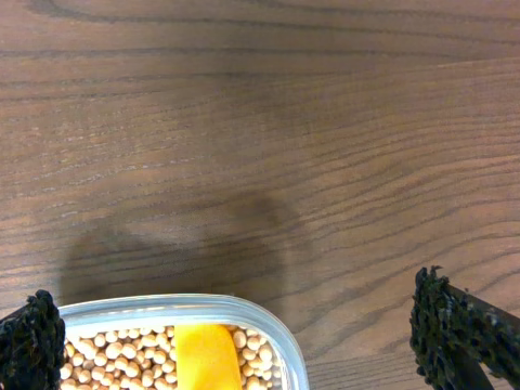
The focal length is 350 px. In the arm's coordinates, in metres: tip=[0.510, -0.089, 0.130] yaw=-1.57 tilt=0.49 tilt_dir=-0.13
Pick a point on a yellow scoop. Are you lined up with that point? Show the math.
Yellow scoop: pixel (206, 353)
Going straight down, the gripper lands at: (213, 258)
Error right in the picture ≈ -0.004 m
Error up in the picture ≈ -0.037 m
Picture right, in the arm's axes = (cos(yaw), sin(yaw)) = (cos(-1.57), sin(-1.57)) = (0.001, -1.000)
Picture up, in the arm's axes = (-sin(yaw), cos(yaw)) = (1.000, 0.001)
Move = error right × picture right + error up × picture up = -0.004 × (0.001, -1.000) + (-0.037) × (1.000, 0.001) = (-0.037, 0.004) m
New position = tip + move = (0.510, -0.089) + (-0.037, 0.004) = (0.473, -0.085) m
Distance to move = √((-0.037)² + 0.004²) = 0.037 m
Lined up (within 0.02 m)? 0.037 ≥ 0.02, so no
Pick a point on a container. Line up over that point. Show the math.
Container: pixel (172, 309)
Going straight down, the gripper lands at: (213, 258)
Error right in the picture ≈ -0.020 m
Error up in the picture ≈ -0.014 m
Picture right, in the arm's axes = (cos(yaw), sin(yaw)) = (cos(-1.57), sin(-1.57)) = (0.001, -1.000)
Picture up, in the arm's axes = (-sin(yaw), cos(yaw)) = (1.000, 0.001)
Move = error right × picture right + error up × picture up = -0.020 × (0.001, -1.000) + (-0.014) × (1.000, 0.001) = (-0.014, 0.020) m
New position = tip + move = (0.510, -0.089) + (-0.014, 0.020) = (0.496, -0.069) m
Distance to move = √((-0.014)² + 0.020²) = 0.024 m
Lined up already (within 0.02 m)? 0.024 ≥ 0.02, so no
